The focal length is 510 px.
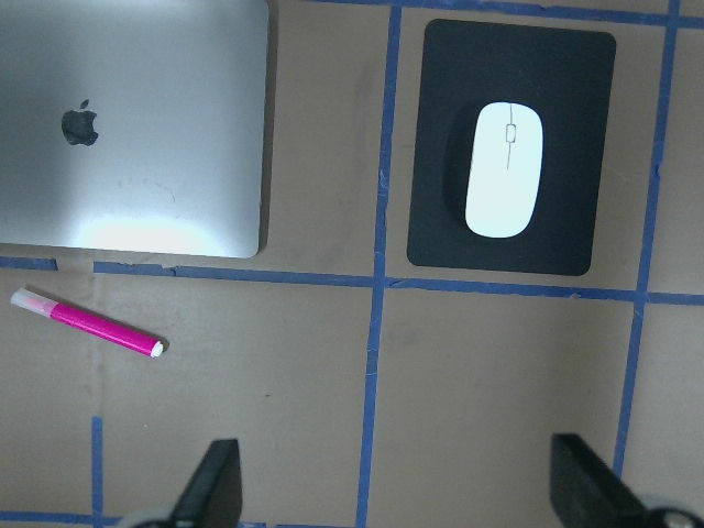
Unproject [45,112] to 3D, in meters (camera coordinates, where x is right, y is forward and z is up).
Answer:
(-0.256, 0.423, 0.126)

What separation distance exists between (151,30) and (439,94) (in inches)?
9.60

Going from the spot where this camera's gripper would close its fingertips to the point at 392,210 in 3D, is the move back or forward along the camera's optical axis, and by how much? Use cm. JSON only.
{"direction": "forward", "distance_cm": 28.8}

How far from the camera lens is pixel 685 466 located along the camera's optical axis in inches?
19.14

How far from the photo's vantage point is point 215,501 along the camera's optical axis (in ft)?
0.397

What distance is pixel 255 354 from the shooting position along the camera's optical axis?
1.514 ft

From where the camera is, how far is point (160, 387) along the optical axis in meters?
0.463

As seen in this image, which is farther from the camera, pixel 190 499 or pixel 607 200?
pixel 607 200

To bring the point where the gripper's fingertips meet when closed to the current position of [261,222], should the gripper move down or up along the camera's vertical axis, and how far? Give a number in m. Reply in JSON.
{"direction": "up", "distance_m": 0.094}

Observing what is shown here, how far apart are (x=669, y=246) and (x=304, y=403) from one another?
14.13 inches

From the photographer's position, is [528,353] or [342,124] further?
[528,353]

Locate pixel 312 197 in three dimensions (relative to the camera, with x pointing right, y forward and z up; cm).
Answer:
(-3.6, 44.5, 5.8)

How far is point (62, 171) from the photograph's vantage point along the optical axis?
0.429 m

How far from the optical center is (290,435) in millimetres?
472

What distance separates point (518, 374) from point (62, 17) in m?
0.496

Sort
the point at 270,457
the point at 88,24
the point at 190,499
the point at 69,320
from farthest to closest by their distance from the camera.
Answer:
the point at 270,457 > the point at 69,320 > the point at 88,24 > the point at 190,499

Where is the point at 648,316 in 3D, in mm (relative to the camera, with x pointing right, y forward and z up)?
(269, 466, -48)

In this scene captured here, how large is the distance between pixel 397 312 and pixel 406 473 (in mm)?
154

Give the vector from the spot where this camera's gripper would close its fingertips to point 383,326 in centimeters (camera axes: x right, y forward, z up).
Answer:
(1.4, 30.1, 0.2)

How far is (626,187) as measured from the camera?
45.1 cm

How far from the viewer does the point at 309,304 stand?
45.7 centimetres

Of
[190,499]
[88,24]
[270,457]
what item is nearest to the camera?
[190,499]

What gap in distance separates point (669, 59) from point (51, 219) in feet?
1.795

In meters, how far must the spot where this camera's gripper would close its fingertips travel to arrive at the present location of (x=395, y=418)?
0.325

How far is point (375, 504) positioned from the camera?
0.483 m

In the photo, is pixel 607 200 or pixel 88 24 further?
pixel 607 200

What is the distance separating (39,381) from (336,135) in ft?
1.133
